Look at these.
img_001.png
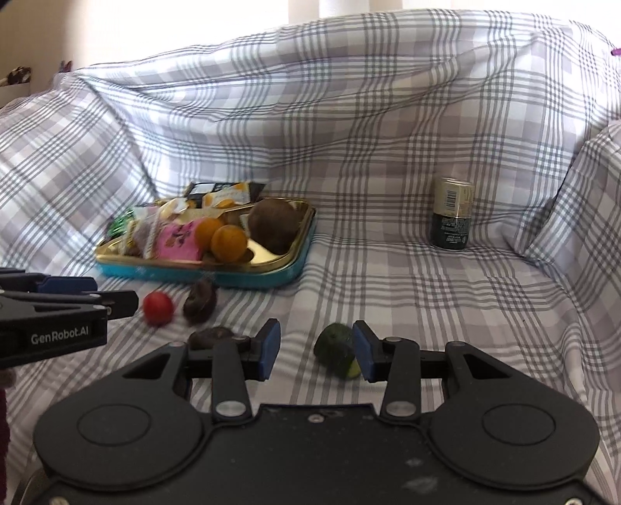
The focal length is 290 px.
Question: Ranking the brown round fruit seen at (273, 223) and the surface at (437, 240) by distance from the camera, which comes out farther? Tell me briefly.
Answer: The surface at (437, 240), I'd say.

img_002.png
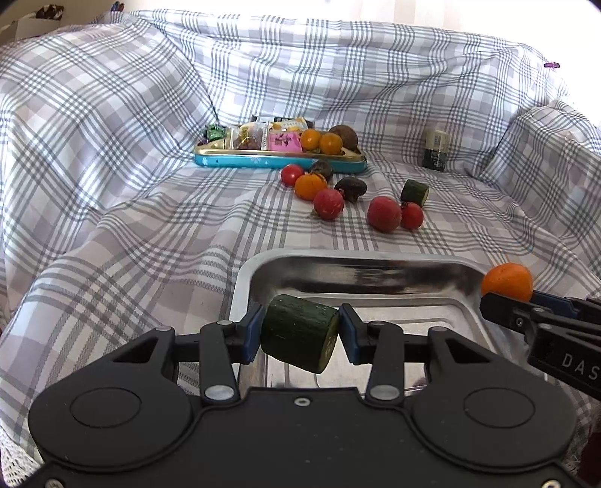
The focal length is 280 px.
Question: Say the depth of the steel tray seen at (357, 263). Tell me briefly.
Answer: Approximately 24.8 cm.

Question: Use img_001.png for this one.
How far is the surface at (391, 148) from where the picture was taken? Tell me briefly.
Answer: The camera is 38.2 cm from the surface at (391, 148).

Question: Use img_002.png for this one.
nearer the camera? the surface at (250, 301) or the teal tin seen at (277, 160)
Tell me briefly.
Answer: Should be the surface at (250, 301).

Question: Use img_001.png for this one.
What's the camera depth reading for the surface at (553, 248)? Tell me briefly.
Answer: It's roughly 28.9 cm from the lens.

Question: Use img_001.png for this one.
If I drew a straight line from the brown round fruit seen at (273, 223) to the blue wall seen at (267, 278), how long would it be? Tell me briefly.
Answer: roughly 6.5 cm

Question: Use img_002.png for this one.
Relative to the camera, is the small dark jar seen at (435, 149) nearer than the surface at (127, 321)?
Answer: No

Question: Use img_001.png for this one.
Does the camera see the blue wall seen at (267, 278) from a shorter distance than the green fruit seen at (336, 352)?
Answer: No

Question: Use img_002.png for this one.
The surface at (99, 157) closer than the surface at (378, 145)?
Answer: Yes

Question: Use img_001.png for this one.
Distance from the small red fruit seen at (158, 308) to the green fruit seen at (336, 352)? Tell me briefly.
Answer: It comes to 16.9 cm.

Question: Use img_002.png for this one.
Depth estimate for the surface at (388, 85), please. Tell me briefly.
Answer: 51.4 cm.

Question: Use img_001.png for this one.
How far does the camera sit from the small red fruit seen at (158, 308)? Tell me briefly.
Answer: That's 24.0 cm.

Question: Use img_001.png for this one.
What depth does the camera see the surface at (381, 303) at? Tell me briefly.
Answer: It's roughly 27.7 cm from the lens.

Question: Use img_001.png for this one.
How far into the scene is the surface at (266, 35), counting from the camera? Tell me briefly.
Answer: 33.6 cm.

